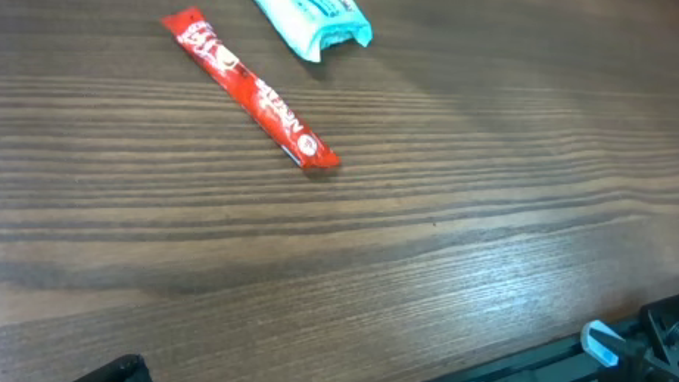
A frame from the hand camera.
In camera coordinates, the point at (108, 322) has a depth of 10.5 in.
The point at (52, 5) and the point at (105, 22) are 1.3 in apart.
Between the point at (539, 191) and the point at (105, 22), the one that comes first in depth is the point at (105, 22).
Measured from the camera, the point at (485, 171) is 15.7 in away.
